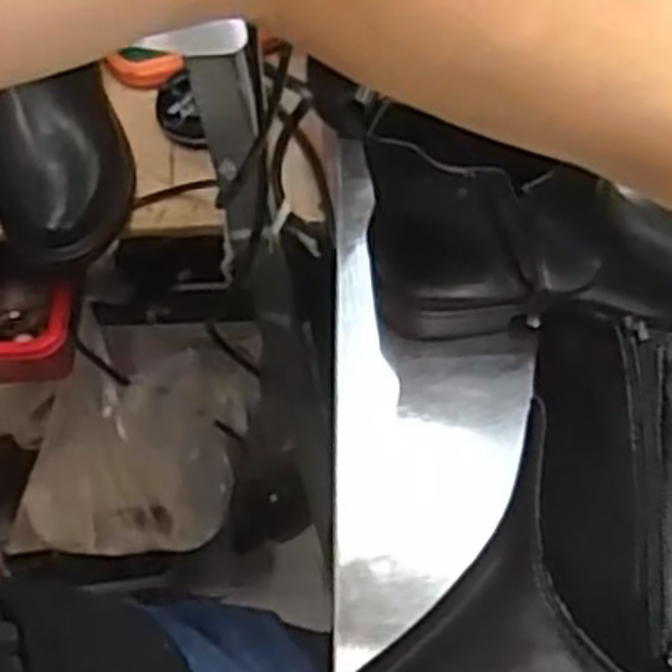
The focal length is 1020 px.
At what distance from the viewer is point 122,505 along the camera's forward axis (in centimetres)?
106.3

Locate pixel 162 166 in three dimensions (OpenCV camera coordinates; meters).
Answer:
(-0.128, -0.127, 0.794)

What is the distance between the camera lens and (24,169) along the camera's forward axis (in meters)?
0.710

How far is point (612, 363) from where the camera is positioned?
32.8 cm

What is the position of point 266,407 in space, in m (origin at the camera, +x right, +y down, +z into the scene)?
(-0.078, 0.083, 1.199)

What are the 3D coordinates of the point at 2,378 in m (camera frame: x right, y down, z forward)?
(-0.261, 0.034, 0.843)

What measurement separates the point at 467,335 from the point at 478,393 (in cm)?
3.7

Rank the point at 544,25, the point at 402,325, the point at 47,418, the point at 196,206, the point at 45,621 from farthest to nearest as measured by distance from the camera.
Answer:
1. the point at 47,418
2. the point at 196,206
3. the point at 402,325
4. the point at 45,621
5. the point at 544,25

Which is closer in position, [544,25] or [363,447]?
[544,25]

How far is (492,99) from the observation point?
0.949 ft

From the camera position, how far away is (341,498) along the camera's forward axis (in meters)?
0.769

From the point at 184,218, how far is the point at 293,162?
0.297ft

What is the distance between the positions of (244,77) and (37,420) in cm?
57.8

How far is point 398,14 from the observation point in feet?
0.899

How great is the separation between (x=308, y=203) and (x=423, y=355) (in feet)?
0.625

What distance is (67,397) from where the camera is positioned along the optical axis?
1036 mm

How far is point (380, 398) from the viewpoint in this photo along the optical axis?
75.9cm

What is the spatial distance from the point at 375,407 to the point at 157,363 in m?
0.224

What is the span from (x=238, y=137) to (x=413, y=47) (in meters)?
0.367

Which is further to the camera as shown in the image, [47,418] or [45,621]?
[47,418]

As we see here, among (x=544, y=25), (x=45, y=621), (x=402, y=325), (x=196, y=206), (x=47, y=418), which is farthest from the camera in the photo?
(x=47, y=418)

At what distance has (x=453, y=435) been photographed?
767 mm

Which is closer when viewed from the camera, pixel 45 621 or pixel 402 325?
pixel 45 621
